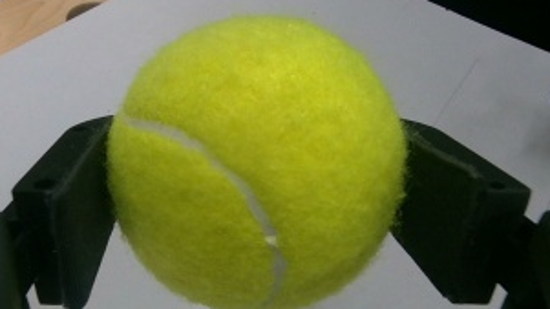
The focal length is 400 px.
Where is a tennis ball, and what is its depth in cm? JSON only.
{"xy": [256, 163], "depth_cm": 7.5}
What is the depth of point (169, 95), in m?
0.080
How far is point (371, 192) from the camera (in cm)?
8.2
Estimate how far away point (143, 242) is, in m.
0.091
